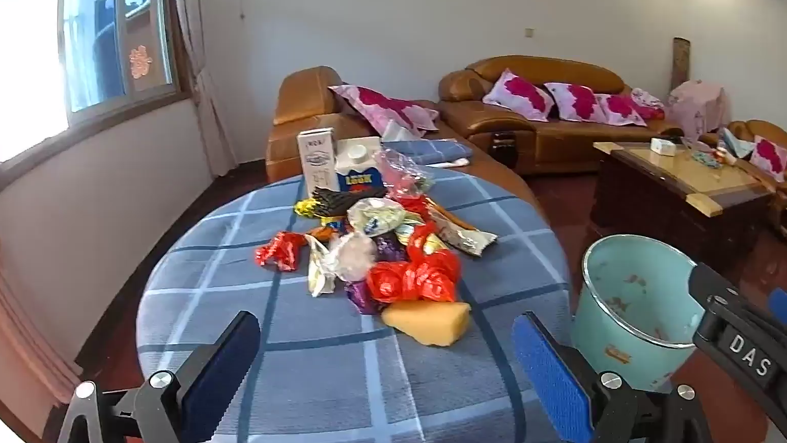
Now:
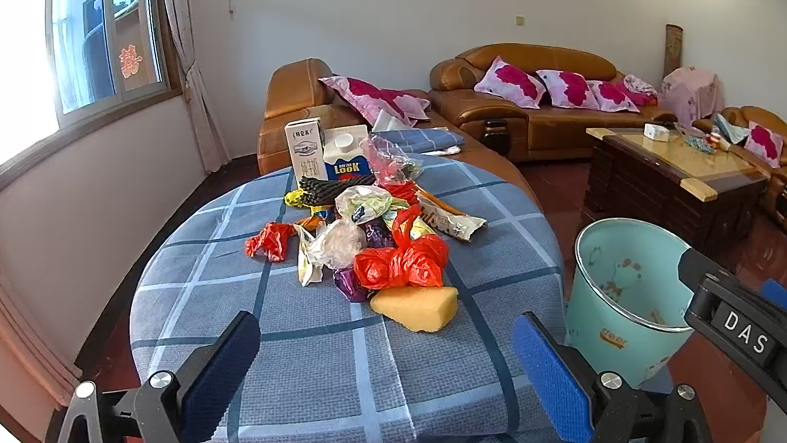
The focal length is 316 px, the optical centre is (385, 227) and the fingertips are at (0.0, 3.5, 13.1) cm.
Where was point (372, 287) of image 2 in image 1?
[385, 301]
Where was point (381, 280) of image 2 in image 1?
[394, 293]
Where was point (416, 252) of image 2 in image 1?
[429, 267]
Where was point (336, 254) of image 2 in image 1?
[349, 266]
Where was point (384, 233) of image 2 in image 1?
[396, 246]
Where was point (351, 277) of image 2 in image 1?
[364, 290]
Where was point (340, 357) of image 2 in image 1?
[351, 369]
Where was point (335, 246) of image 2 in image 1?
[349, 259]
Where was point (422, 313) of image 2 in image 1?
[433, 327]
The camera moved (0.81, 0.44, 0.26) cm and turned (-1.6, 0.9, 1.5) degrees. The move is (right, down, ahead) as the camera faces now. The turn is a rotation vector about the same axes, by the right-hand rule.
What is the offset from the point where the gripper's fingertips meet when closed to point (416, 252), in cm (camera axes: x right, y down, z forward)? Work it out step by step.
In image 1: (429, 267)
Lens distortion: small
With the camera's turn undone = (429, 267) rotated by (1.6, -0.9, -1.5) degrees = (425, 257)
Parallax in x = 425 − 416 = 9 px, too small to triangulate
Depth ≈ 26.2 cm
Right of the camera = (x − centre x) × depth ÷ focal length = (416 − 385) × 26.2 ÷ 316 = 2.6 cm
Down from the camera = (y − centre y) × depth ÷ focal length = (252 − 227) × 26.2 ÷ 316 = 2.1 cm
From the fingertips = (right, down, depth) − fingertips = (2.6, 2.1, 26.2) − (0.0, 3.5, 13.1) = (2.6, -1.4, 13.1) cm
Between the fingers? no
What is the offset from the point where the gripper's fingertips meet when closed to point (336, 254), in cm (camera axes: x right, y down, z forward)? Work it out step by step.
In image 1: (349, 266)
Lens distortion: small
With the camera's turn undone = (349, 266) rotated by (1.6, -0.9, -1.5) degrees = (345, 258)
Parallax in x = 345 − 336 = 9 px, too small to triangulate
Depth ≈ 28.2 cm
Right of the camera = (x − centre x) × depth ÷ focal length = (336 − 385) × 28.2 ÷ 316 = -4.4 cm
Down from the camera = (y − centre y) × depth ÷ focal length = (254 − 227) × 28.2 ÷ 316 = 2.4 cm
From the fingertips = (right, down, depth) − fingertips = (-4.4, 2.4, 28.2) − (0.0, 3.5, 13.1) = (-4.4, -1.1, 15.1) cm
Between the fingers? no
